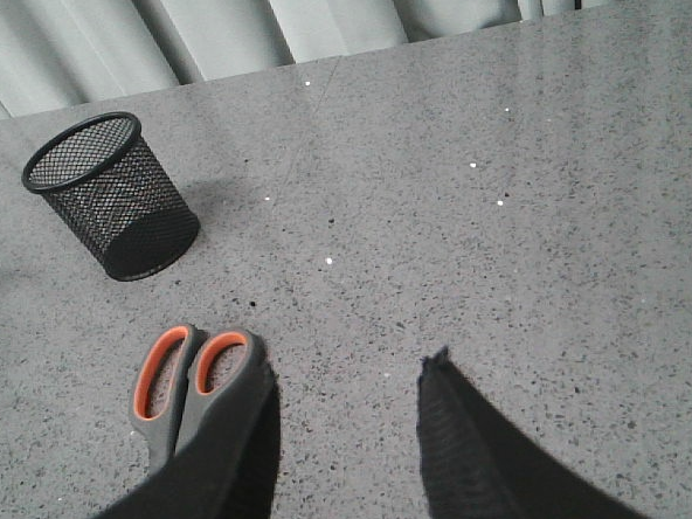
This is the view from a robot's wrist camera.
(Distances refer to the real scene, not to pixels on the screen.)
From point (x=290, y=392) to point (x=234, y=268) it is 12.6 cm.
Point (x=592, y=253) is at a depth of 32.6 cm.
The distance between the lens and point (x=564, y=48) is 48.7 cm.
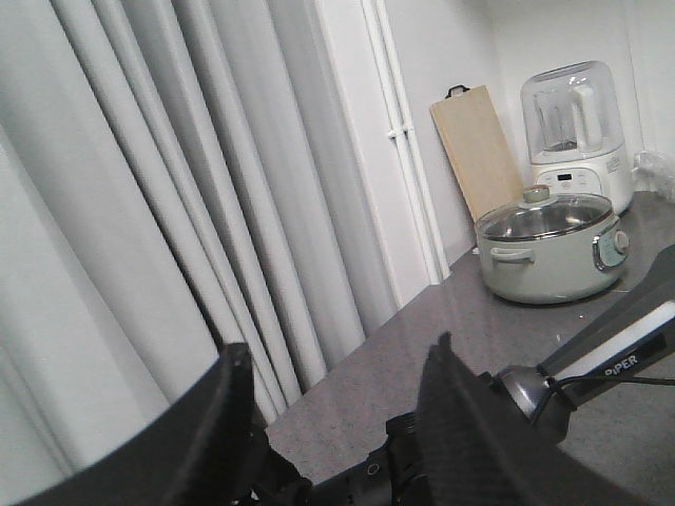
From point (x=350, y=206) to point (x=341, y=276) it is 13.8 cm.
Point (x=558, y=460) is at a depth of 7.3 cm.
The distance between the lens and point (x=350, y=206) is 98.7 cm.
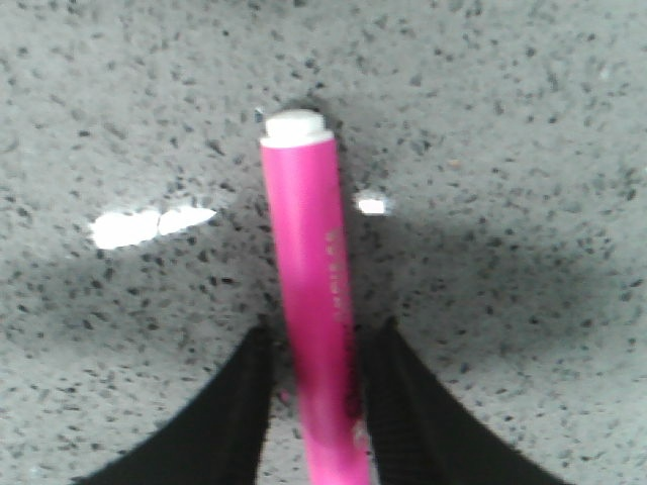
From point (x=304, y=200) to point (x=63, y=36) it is 6.1 cm.
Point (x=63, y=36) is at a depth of 10.4 cm.
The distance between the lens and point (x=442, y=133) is 11.4 cm.
